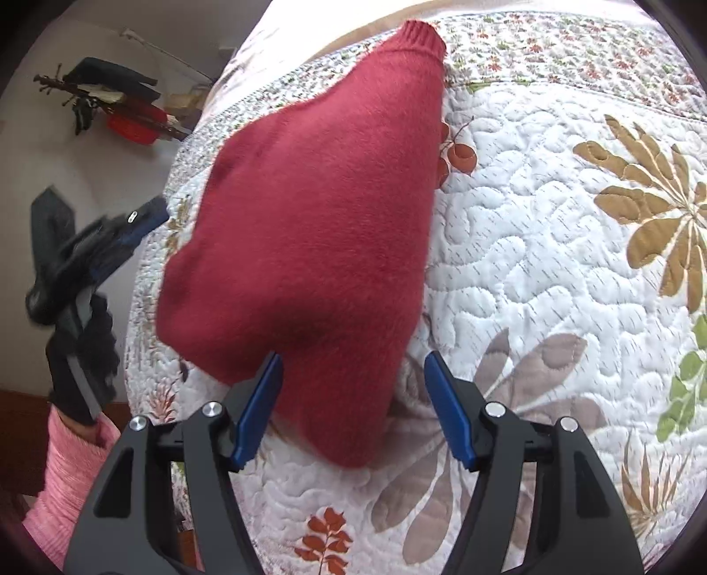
- distance from camera to the spot at x=405, y=244 (mm): 130
- the spot at x=487, y=334 depth (mm): 133
- dist the spot at x=384, y=92 to the spot at x=405, y=244 (mm): 109
- the spot at x=275, y=455 distance from lens (mm): 191
- estimated depth of the spot at x=384, y=92 (mm): 143
- range to the spot at x=500, y=383 (mm): 122
- the spot at x=406, y=185 ↔ the spot at x=487, y=334 distance (mm): 90
